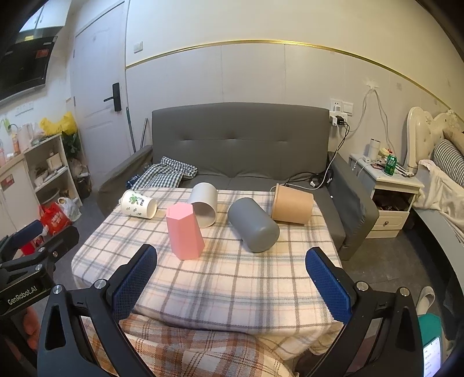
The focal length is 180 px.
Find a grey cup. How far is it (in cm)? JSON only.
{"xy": [258, 230], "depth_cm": 30.5}
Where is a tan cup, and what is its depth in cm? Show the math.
Pixel: (292, 206)
Edges: (289, 222), (295, 189)
Apparent size = √((295 - 289)² + (222 - 189)²) = 34 px
Physical size ≈ 7.4 cm
Distance = focal length × physical size / apparent size = 180 × 7.4 / 34 = 39.2 cm
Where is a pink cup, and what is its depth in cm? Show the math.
Pixel: (187, 244)
Edges: (168, 234), (199, 228)
Apparent size = √((199 - 168)² + (234 - 228)²) = 32 px
Physical size ≈ 5.6 cm
Distance = focal length × physical size / apparent size = 180 × 5.6 / 32 = 31.5 cm
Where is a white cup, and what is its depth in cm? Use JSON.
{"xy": [136, 204], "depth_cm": 40.0}
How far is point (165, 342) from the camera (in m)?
0.167
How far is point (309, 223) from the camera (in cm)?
40.1
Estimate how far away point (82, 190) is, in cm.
151.6
